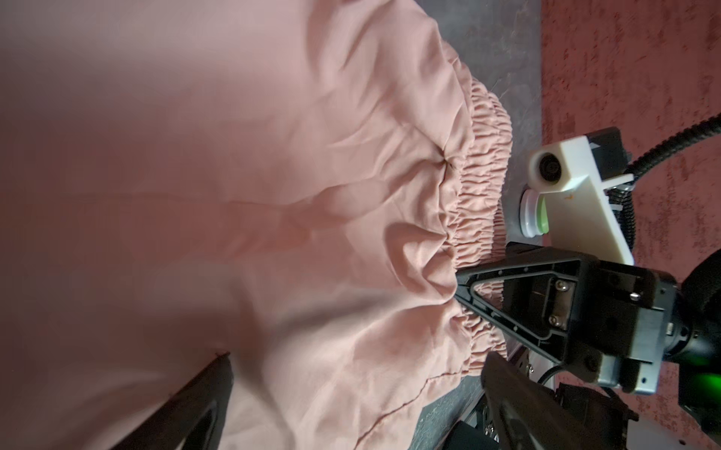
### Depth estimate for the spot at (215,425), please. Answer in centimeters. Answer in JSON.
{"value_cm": 8.4}

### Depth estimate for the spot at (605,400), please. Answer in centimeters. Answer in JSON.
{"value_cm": 33.3}

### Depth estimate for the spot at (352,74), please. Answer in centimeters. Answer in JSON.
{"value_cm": 14.6}

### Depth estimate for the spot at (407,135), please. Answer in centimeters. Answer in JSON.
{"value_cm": 16.1}

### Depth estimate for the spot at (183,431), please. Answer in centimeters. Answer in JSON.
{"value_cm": 6.9}

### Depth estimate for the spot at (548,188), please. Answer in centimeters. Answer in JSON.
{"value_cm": 17.8}

